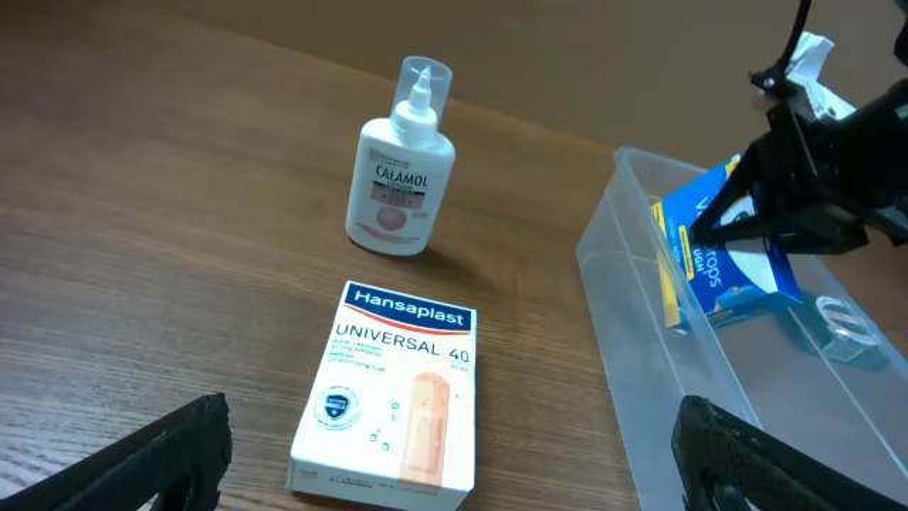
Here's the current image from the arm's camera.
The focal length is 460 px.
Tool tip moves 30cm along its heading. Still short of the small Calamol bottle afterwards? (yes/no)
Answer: no
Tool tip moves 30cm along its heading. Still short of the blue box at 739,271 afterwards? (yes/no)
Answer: no
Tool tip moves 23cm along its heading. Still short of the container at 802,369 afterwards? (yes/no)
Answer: no
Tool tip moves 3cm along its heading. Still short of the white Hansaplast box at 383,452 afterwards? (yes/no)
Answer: yes
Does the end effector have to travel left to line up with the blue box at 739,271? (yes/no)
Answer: no
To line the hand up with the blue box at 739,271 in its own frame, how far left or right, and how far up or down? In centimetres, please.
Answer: right: 18.6cm and down: 6.8cm
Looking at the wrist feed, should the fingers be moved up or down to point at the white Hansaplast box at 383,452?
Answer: down
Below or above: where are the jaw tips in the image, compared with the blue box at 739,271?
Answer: below
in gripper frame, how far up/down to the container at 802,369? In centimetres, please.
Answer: down: 12.7cm
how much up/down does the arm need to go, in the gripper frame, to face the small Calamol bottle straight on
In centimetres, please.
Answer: up: 0.3cm
